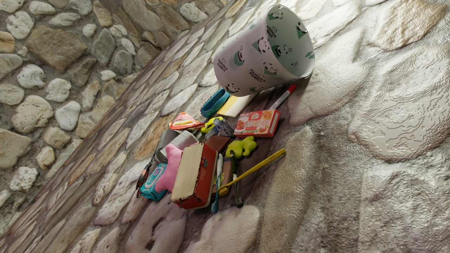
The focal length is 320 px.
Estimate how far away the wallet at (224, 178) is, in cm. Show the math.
Edge pixels: (226, 157), (220, 198)
Physical size parallel to the image plane ~ 11.1 cm
Size in pixels = sqrt((226 - 220)**2 + (198 - 157)**2) = 41 px
Depth = focal length * physical size / size in pixels = 320 * 11.1 / 41 = 86.6 cm
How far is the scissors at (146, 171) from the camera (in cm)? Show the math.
Edge pixels: (158, 145), (136, 197)
Physical size parallel to the image plane ~ 20.3 cm
Size in pixels = sqrt((158 - 136)**2 + (197 - 145)**2) = 56 px
Depth = focal length * physical size / size in pixels = 320 * 20.3 / 56 = 116.0 cm
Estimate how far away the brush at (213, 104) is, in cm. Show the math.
Edge pixels: (202, 115), (226, 91)
Physical size parallel to the image plane ~ 13.0 cm
Size in pixels = sqrt((226 - 202)**2 + (115 - 91)**2) = 34 px
Depth = focal length * physical size / size in pixels = 320 * 13.0 / 34 = 122.4 cm
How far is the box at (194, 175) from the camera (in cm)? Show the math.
Edge pixels: (202, 142), (188, 209)
Physical size parallel to the image plane ~ 18.1 cm
Size in pixels = sqrt((202 - 188)**2 + (209 - 142)**2) = 68 px
Depth = focal length * physical size / size in pixels = 320 * 18.1 / 68 = 85.2 cm
